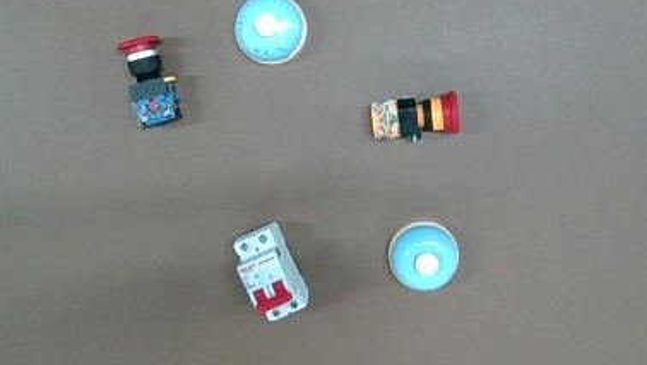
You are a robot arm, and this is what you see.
Q: The light blue dome bell seen at (421, 252) width?
[a] 31 mm
[b] 61 mm
A: b
